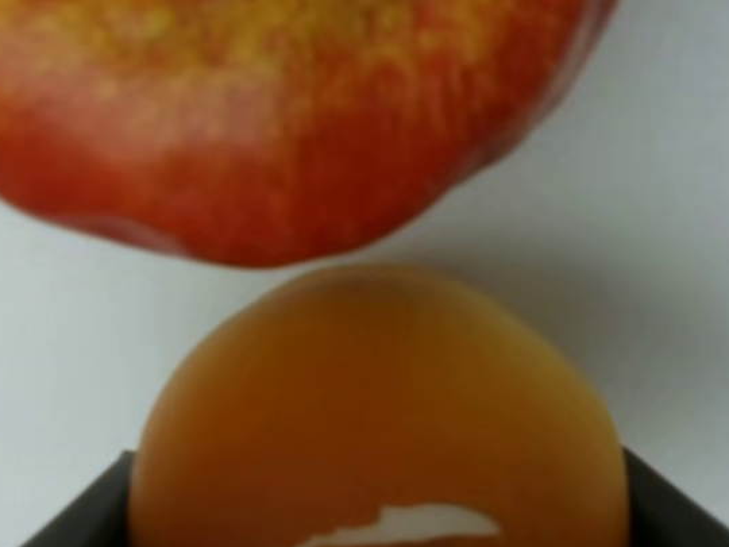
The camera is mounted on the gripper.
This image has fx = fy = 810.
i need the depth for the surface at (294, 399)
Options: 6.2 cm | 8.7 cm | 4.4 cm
8.7 cm
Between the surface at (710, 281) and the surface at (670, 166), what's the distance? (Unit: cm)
1.8 cm
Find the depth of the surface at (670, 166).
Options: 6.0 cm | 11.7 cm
11.7 cm
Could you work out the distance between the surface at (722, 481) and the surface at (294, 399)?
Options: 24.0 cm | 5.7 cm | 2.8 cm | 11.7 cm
5.7 cm
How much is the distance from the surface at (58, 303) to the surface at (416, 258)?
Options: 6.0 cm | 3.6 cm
6.0 cm
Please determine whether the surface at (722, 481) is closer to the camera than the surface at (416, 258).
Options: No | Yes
Yes
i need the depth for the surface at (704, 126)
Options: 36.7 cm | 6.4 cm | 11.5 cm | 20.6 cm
11.5 cm
